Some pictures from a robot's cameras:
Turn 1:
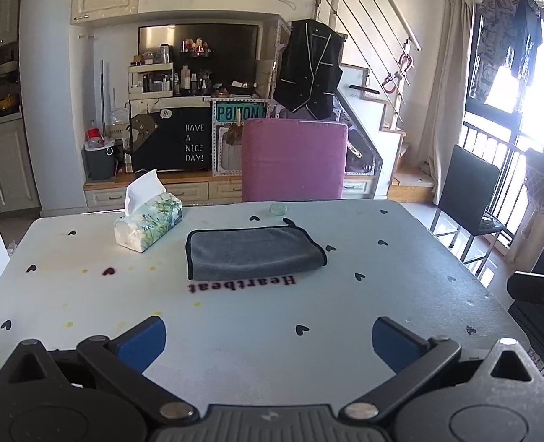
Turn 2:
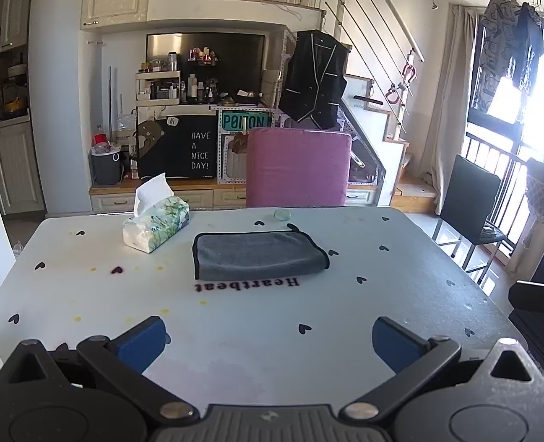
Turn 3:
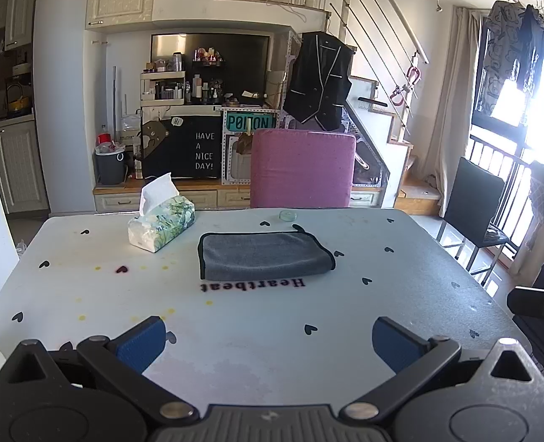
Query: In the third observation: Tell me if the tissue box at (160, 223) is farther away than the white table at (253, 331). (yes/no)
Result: Yes
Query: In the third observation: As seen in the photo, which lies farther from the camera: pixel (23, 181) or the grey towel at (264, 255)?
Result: pixel (23, 181)
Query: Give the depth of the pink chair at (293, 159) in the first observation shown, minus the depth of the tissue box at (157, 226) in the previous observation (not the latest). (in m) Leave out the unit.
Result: 1.40
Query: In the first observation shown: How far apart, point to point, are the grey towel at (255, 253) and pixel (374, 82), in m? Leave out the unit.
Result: 2.04
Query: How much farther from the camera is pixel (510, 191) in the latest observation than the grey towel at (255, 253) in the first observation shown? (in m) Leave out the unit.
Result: 1.53
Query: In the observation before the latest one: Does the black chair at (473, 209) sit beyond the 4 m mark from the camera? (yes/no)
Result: No
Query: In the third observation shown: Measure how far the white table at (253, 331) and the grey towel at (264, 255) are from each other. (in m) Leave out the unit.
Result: 0.22
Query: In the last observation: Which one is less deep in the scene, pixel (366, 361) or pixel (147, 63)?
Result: pixel (366, 361)
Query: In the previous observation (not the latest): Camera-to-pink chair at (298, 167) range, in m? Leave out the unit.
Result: 2.12
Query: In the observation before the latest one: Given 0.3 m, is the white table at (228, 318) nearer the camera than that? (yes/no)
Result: No
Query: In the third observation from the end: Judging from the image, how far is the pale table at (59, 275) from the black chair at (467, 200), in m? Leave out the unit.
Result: 2.02
